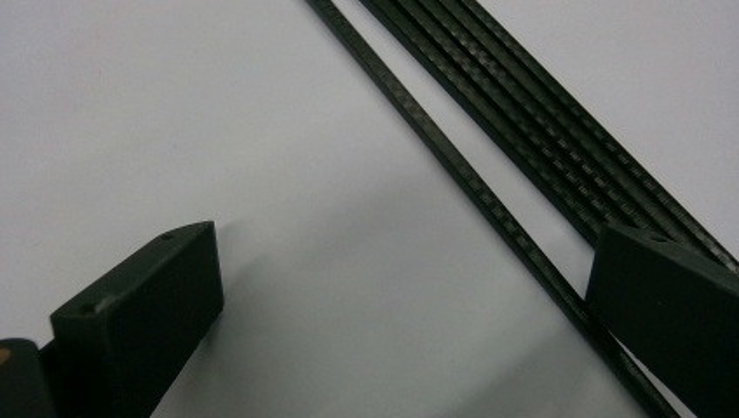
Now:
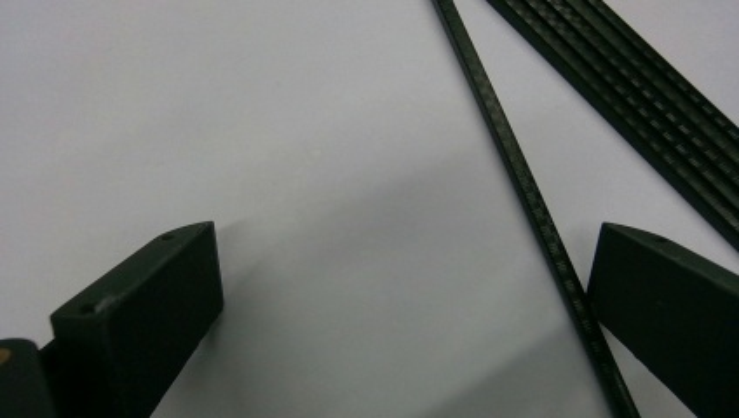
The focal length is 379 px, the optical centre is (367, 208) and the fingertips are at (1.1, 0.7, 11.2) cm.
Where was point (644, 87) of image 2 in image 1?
[548, 126]
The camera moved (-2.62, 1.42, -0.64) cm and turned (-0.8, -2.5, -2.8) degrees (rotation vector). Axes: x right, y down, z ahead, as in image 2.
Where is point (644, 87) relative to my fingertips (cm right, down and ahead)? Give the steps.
In image 1: (548, 126)
Lens distortion: small
With the camera's turn undone = (548, 126) rotated by (0.8, 2.5, 2.8) degrees = (573, 128)
Disparity in x = 573 - 644 = -71 px
Pixels from centre = 573 - 367 = 206 px
Depth = (focal length × move right - pixels from centre × move ahead) / disparity = (379 × (-2.62) - 206 × (-0.64)) / (-71) = (-992.98 - (-131.84)) / (-71) = -861.14 / (-71) = 12.1 cm
Right of the camera = (x - centre x) × depth / focal length = (644 - 367) × 12.1 / 379 = 8.8 cm
Down from the camera = (y - centre y) × depth / focal length = (87 - 208) × 12.1 / 379 = -3.9 cm
Offset = (right, down, depth) - fingertips = (8.8, -3.9, 12.1) - (1.1, 0.7, 11.2) = (7.7, -4.6, 0.9) cm
Would closing now pinch that exact spot? no
